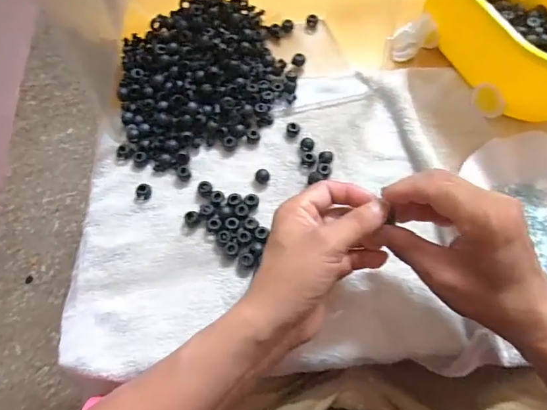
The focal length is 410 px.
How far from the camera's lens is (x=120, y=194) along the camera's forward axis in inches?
16.20

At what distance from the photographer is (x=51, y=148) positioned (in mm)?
1012

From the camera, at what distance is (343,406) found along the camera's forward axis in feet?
1.237

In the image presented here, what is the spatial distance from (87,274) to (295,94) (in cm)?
28.0

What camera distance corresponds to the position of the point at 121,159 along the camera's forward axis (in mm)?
429

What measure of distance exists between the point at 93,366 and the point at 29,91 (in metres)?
1.008

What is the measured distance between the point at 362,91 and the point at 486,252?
0.252 meters

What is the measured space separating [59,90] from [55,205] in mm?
347

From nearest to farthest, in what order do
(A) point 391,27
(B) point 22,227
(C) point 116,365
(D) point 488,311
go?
(D) point 488,311 < (C) point 116,365 < (A) point 391,27 < (B) point 22,227

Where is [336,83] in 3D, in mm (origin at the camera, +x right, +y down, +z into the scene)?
(71, -139, 461)

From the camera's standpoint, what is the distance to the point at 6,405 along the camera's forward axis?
79.1cm

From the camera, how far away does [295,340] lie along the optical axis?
11.58 inches

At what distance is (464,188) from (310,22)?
327 millimetres

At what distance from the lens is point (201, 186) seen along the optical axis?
0.408 m

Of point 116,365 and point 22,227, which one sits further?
point 22,227

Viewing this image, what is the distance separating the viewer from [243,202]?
401mm

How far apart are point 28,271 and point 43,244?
0.069 meters

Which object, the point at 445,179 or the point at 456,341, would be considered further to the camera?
the point at 456,341

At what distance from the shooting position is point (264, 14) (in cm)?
49.5

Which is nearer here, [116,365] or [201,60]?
[116,365]

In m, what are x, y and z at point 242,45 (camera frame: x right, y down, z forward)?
(-0.036, -0.185, 0.462)

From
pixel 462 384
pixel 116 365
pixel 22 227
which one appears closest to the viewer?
pixel 116 365

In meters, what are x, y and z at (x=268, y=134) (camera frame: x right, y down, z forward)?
(-0.006, -0.078, 0.441)
